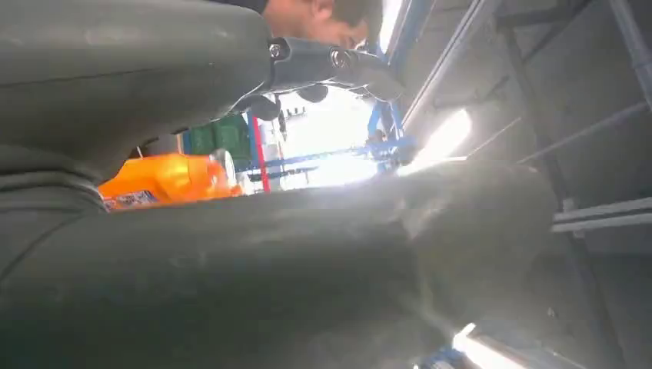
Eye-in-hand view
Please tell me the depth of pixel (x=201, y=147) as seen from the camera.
212.6 cm
